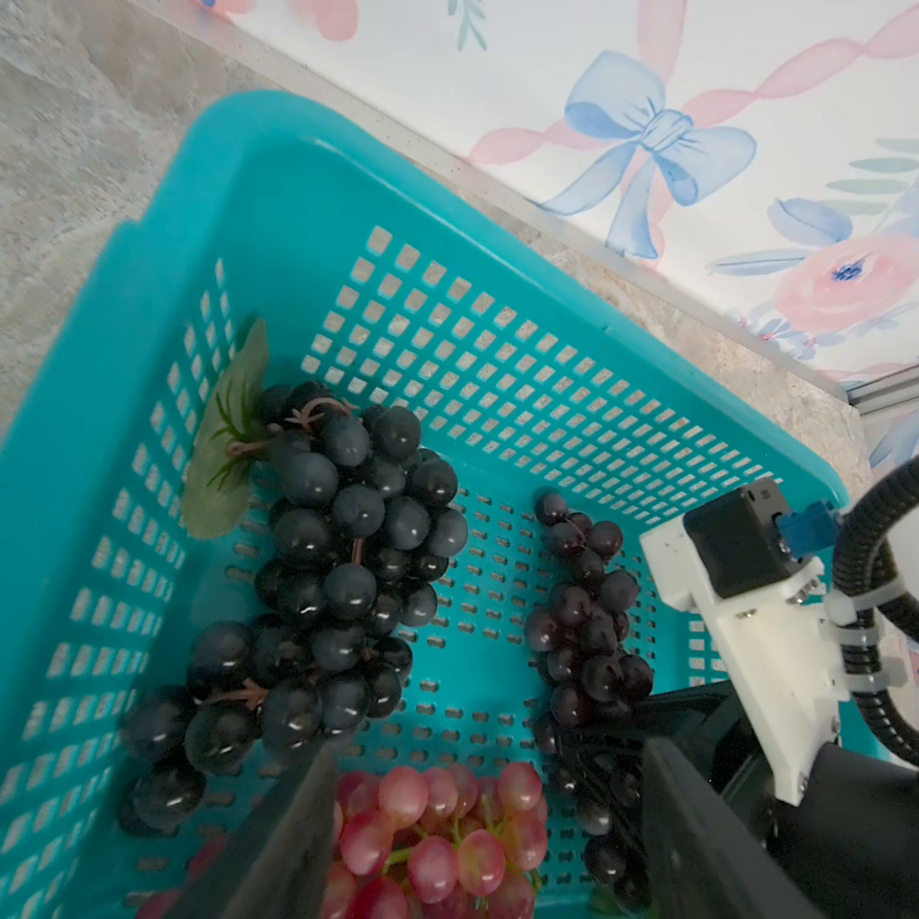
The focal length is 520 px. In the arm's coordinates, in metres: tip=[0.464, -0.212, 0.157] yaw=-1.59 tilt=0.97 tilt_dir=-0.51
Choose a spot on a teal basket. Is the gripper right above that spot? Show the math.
Teal basket: at (296, 227)
Spot straight below the gripper: (328, 719)
Gap right in the picture: about -0.039 m
Gap up in the picture: about 0.138 m
Picture right, in the arm's axes = (cos(yaw), sin(yaw)) = (cos(-1.59), sin(-1.59)) = (-0.019, -1.000)
Picture up, in the arm's axes = (-sin(yaw), cos(yaw)) = (1.000, -0.019)
Move = gap right * picture right + gap up * picture up = -0.039 * (-0.019, -1.000) + 0.138 * (1.000, -0.019) = (0.139, 0.036) m
Target = tip + move = (0.464, -0.212) + (0.139, 0.036) = (0.603, -0.176) m
Length of the move = sqrt(0.139^2 + 0.036^2) = 0.144 m
Lined up (within 0.02 m)? 0.144 >= 0.02, so no
